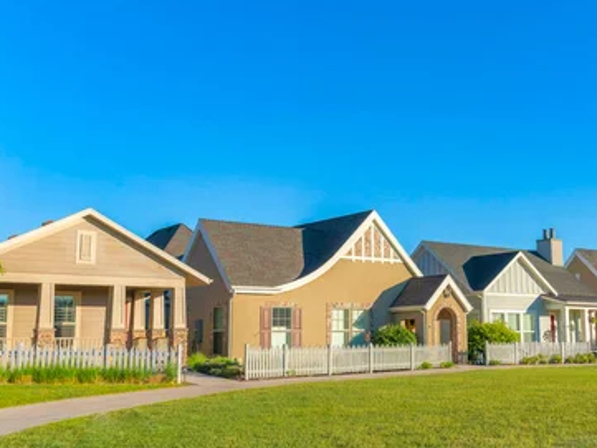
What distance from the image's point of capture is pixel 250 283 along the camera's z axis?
2880cm

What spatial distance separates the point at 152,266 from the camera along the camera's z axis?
26486mm

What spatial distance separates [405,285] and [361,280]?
2.26m

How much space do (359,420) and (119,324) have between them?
15.9 metres

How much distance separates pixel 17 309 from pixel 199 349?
23.3ft

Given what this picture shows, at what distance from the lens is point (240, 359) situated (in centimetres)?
2663

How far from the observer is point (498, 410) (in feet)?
41.0

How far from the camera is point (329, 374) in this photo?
25085 millimetres

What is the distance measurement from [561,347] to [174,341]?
18.5 metres

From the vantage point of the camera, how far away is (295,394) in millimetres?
16756

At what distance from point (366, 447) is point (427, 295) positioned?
2199cm

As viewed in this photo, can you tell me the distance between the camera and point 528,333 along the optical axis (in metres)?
36.7

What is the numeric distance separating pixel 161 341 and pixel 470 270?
55.6 ft

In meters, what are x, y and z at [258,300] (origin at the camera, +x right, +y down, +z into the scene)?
(-1.52, 2.97, 29.07)

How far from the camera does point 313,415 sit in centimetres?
1232

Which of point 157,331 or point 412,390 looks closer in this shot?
point 412,390

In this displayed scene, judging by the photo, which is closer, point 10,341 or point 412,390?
point 412,390

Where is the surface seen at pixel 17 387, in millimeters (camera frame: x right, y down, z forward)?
(-6768, 3965, 18660)

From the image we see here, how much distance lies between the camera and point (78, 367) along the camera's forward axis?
20.7 metres

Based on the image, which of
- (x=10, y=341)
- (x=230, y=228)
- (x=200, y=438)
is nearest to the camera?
(x=200, y=438)

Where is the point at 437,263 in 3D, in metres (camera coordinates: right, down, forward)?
(7.10, 2.04, 37.15)

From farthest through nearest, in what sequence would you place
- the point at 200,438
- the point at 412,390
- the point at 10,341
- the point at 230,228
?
the point at 230,228, the point at 10,341, the point at 412,390, the point at 200,438

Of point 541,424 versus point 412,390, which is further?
point 412,390
